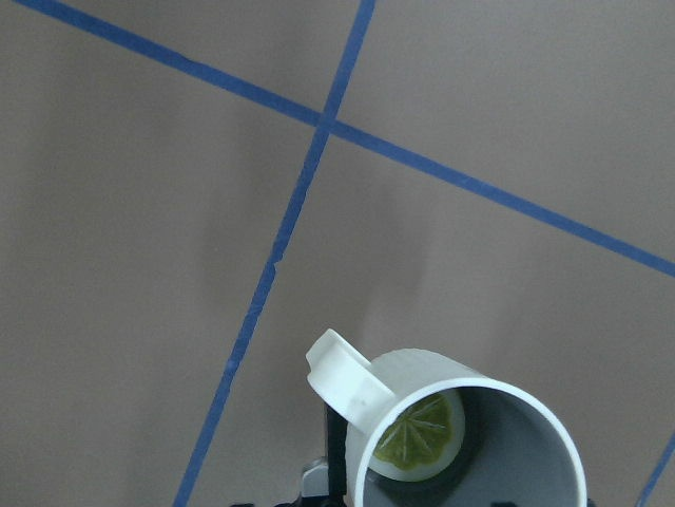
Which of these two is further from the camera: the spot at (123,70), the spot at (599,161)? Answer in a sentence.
Of the spot at (123,70) and the spot at (599,161), the one sitting further away is the spot at (599,161).
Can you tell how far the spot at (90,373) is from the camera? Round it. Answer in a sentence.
The spot at (90,373) sits 0.35 m from the camera.
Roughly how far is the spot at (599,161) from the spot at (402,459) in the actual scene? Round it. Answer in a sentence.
The distance separating the spot at (599,161) and the spot at (402,459) is roughly 0.27 m.
